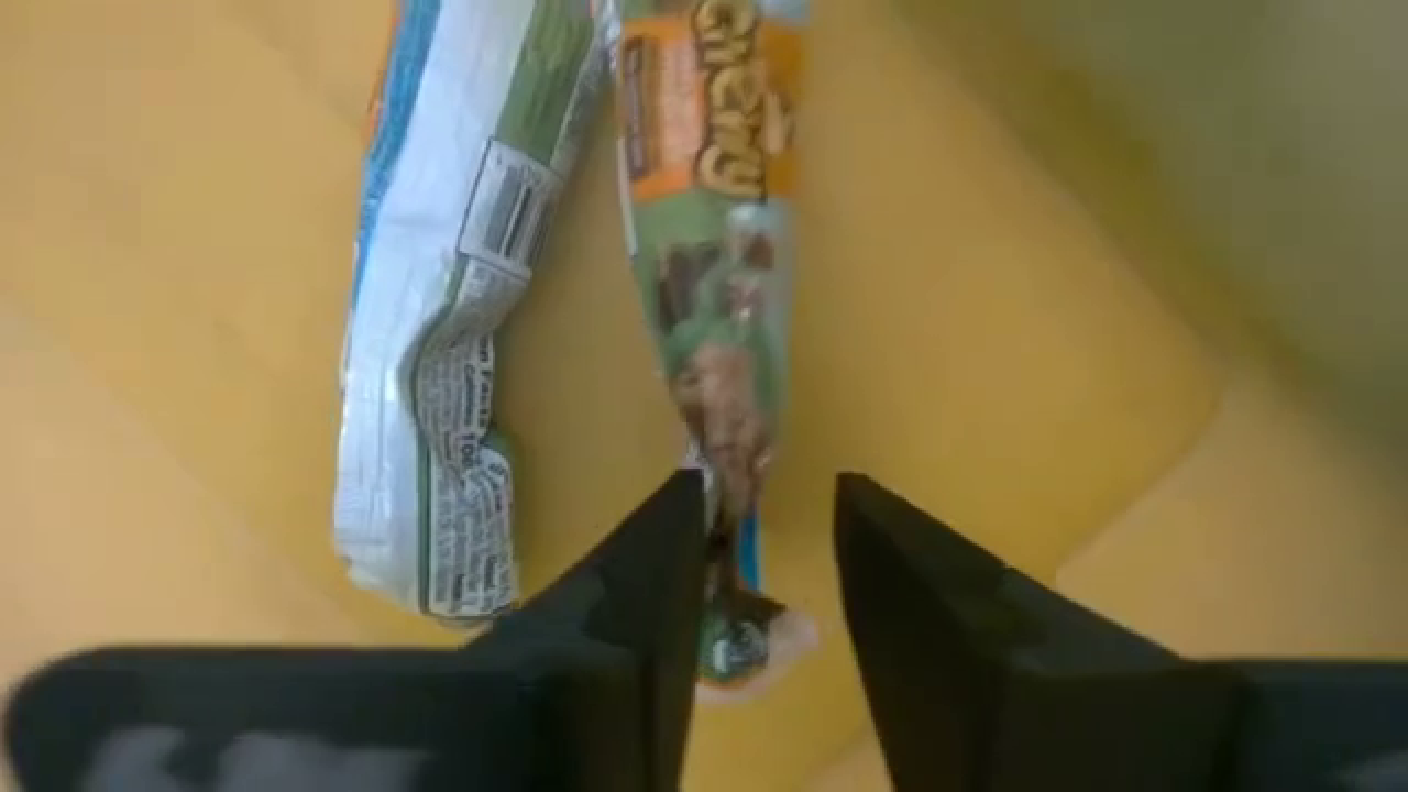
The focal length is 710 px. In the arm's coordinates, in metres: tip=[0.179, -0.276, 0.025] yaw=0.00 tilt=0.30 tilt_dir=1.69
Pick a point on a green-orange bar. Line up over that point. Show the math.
Green-orange bar: at (716, 287)
Spot straight below the gripper: (769, 510)
Error right in the image ≈ -0.008 m
Error up in the image ≈ 0.033 m
Image right, in the arm's axes = (cos(yaw), sin(yaw)) = (cos(0.00), sin(0.00)) = (1.000, 0.000)
Image up, in the arm's axes = (-sin(yaw), cos(yaw)) = (0.000, 1.000)
Move = error right · image right + error up · image up = -0.008 · (1.000, 0.000) + 0.033 · (0.000, 1.000) = (-0.008, 0.033) m
Goal = tip + move = (0.179, -0.276) + (-0.008, 0.033) = (0.171, -0.243) m
Length of the move = √((-0.008)² + 0.033²) = 0.034 m
Already lined up (within 0.02 m)? 0.034 ≥ 0.02, so no
